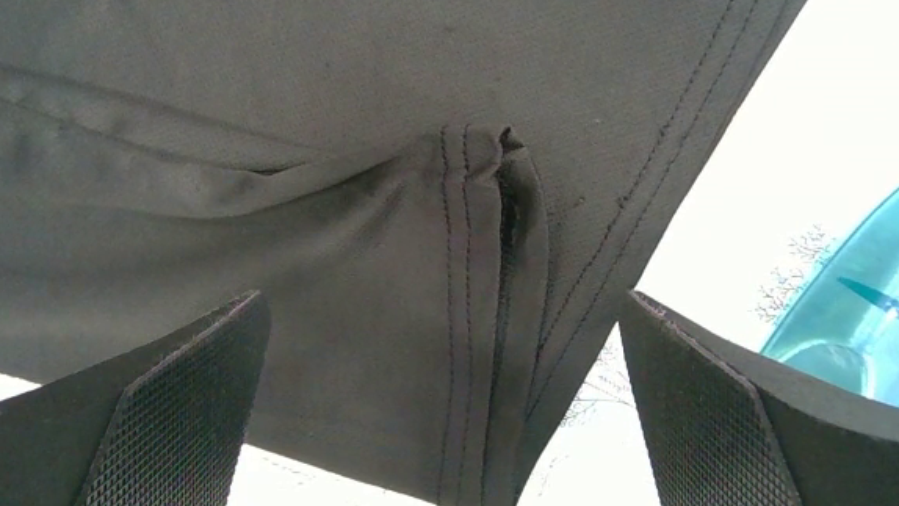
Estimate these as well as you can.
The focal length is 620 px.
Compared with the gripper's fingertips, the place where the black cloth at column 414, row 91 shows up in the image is higher.
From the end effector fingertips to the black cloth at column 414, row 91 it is 7 cm.
